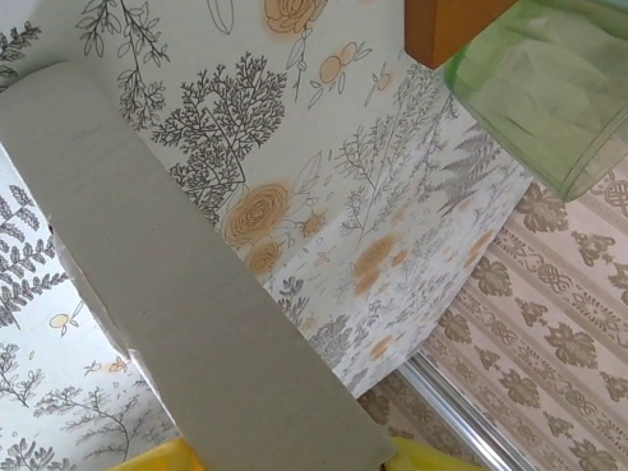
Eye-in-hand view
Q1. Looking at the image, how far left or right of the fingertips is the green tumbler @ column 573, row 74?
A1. right: 12.2 cm

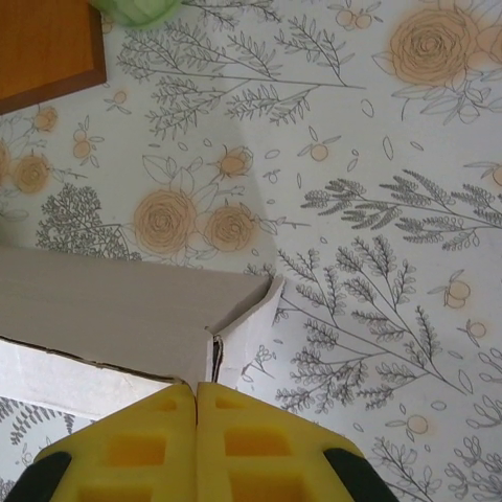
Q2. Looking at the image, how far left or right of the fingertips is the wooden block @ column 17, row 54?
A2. left: 11.7 cm

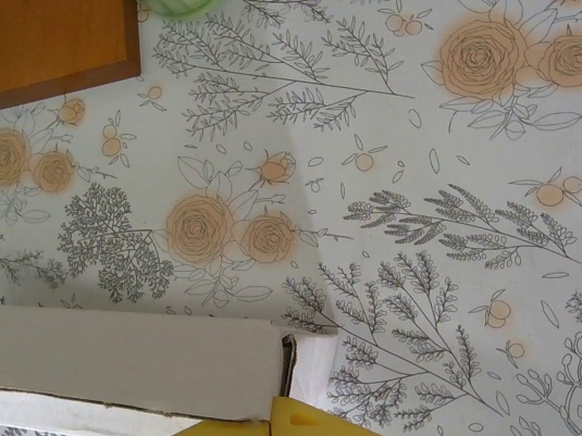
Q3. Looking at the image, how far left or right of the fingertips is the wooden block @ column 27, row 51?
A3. left: 14.4 cm

